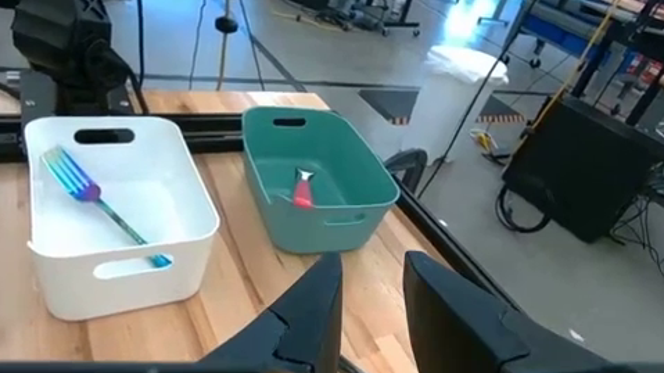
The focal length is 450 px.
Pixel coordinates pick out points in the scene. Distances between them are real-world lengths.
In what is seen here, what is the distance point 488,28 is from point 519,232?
3.556 m

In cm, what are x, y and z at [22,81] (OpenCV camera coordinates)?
(-39.4, -13.4, 57.1)

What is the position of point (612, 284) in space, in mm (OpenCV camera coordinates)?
(1316, 462, 2076)

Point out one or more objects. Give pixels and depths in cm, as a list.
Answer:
- iridescent fork [103, 205]: 43.9 cm

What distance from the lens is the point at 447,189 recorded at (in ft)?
7.960

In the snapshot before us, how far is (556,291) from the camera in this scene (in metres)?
1.928

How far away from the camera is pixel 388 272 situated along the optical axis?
0.505 metres

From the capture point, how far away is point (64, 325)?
0.355 m

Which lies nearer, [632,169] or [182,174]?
[182,174]

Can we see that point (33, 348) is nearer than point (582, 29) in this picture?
Yes

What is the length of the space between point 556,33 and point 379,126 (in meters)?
2.166

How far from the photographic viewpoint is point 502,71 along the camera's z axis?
2383 millimetres

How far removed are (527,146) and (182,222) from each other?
7.460 feet

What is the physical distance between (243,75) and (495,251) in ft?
6.332

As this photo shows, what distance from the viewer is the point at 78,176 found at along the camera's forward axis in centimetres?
45.2

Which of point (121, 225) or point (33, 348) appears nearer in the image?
point (33, 348)

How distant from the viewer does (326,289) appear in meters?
0.082

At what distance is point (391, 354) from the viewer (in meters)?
0.414
